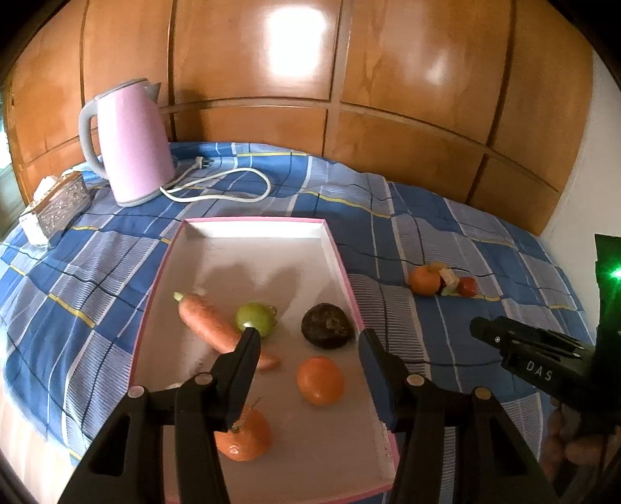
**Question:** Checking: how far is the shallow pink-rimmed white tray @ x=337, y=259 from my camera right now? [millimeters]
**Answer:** 254 millimeters

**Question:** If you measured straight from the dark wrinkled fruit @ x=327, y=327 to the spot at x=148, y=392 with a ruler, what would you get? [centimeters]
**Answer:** 15.1 centimeters

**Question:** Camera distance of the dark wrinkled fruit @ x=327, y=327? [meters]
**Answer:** 0.195 meters

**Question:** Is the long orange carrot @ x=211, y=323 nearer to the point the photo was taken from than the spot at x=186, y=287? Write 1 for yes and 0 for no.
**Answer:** 1

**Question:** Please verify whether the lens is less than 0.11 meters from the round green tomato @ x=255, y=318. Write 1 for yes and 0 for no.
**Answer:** 0

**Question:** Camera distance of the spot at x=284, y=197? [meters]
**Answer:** 0.384 meters

